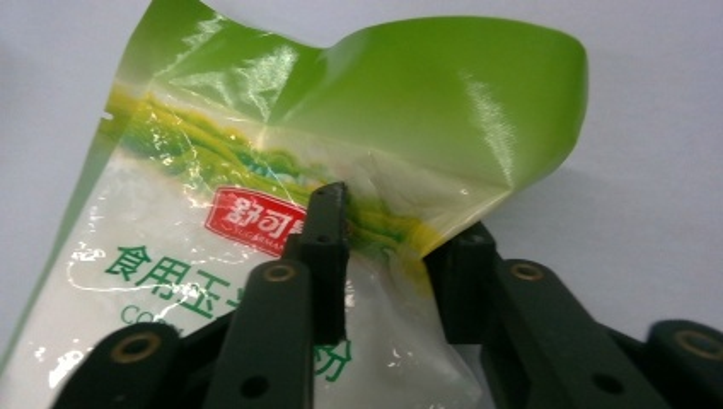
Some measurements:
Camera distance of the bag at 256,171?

approximately 4.5 inches

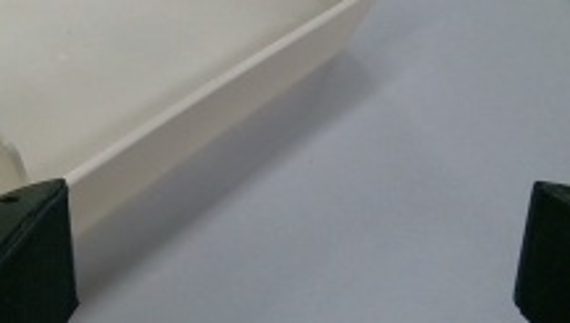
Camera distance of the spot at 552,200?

approximately 3.8 inches

